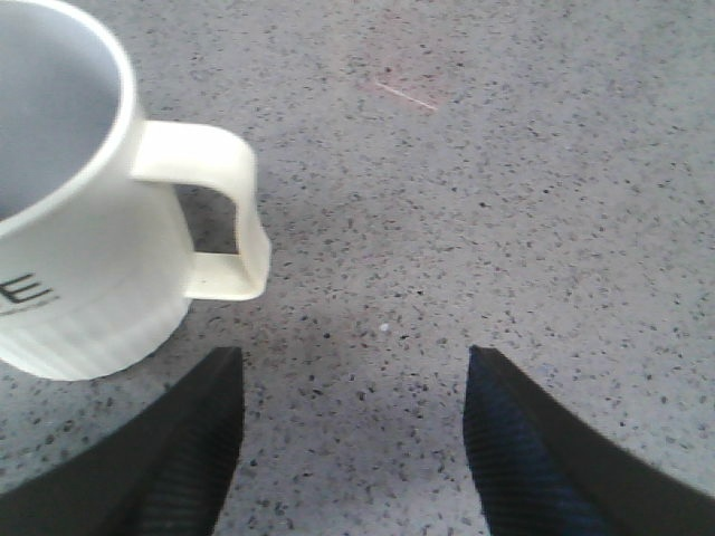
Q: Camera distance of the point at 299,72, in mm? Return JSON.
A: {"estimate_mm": 272}
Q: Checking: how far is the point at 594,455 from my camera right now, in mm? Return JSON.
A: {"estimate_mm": 69}
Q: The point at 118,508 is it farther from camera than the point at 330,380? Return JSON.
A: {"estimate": false}
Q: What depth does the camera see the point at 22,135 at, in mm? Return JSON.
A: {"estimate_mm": 187}
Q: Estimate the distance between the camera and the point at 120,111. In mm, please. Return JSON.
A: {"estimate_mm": 129}
